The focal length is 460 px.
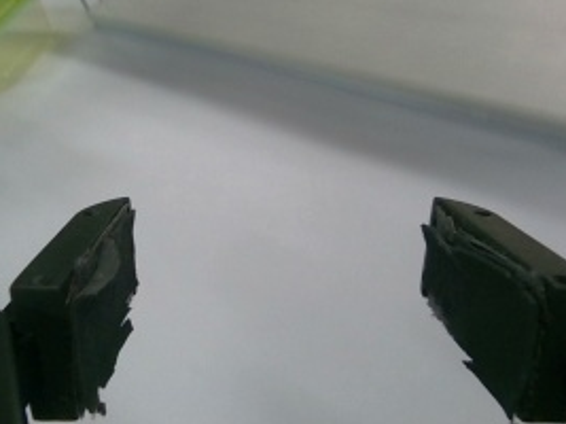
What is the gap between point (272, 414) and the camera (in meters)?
0.19

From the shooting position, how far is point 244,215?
0.25 metres

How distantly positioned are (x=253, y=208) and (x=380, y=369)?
10.4 cm

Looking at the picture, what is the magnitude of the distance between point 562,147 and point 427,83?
0.240 feet

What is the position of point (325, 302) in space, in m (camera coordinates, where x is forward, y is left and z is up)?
(0.214, -0.019, -0.041)

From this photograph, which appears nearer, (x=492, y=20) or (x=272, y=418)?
(x=272, y=418)

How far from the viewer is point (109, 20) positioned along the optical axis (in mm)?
378

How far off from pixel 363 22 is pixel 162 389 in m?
0.25

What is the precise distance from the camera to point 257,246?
23.7 cm

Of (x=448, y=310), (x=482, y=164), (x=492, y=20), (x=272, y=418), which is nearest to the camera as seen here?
(x=448, y=310)

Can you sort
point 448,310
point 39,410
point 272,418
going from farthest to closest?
point 272,418 > point 448,310 > point 39,410

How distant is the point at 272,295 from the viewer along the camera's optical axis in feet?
0.72

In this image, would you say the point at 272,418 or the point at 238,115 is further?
the point at 238,115

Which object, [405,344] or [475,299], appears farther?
[405,344]

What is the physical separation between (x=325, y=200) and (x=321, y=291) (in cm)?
5.2

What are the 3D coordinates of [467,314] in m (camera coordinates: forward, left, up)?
(0.086, -0.033, -0.018)

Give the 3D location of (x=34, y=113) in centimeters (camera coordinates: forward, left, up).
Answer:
(33.8, 19.2, 7.6)

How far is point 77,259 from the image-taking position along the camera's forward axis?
7.3 centimetres

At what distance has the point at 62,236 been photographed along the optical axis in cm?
8.1

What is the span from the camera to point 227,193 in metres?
0.26

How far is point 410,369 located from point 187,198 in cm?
14.7

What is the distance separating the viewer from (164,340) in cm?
21.6
